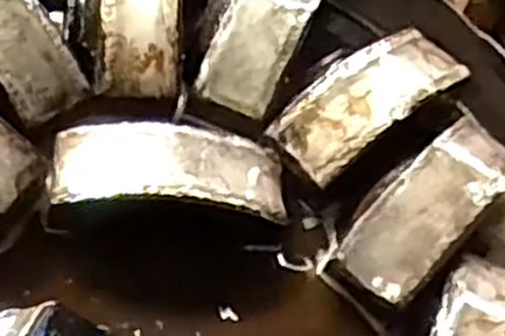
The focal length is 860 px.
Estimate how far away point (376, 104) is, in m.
0.615
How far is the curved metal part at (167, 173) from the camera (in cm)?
58.2
